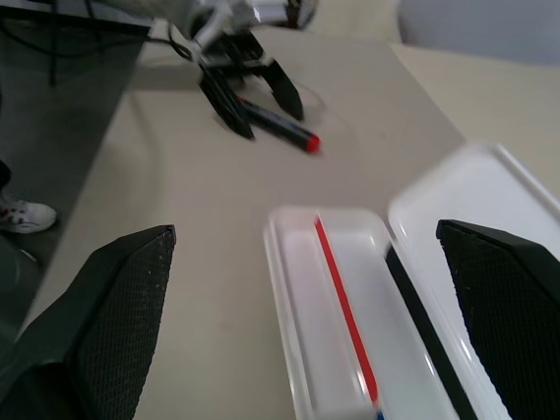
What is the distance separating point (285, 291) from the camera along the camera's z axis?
238mm

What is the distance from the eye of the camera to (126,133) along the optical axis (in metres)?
0.34

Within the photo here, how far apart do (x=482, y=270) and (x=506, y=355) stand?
0.02m

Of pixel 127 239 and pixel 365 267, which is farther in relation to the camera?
pixel 365 267

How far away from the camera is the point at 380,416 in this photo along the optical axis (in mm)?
196

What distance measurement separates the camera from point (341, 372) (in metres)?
0.21

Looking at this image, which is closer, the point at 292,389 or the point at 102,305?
the point at 102,305

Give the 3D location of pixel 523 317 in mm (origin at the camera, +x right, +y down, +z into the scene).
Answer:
(44, 19, 69)

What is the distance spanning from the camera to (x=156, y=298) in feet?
0.29

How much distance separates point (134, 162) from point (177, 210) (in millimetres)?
68

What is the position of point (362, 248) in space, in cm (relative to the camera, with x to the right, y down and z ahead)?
(5.9, 2.8, 28.0)

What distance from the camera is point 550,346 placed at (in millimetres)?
63

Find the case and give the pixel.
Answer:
(429,206)

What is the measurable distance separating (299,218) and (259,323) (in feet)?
0.31

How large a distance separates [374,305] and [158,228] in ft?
0.60

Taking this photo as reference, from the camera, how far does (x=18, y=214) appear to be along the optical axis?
99.5 centimetres

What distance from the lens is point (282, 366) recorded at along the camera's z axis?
20.7 centimetres

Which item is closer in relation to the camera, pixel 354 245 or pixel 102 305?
pixel 102 305
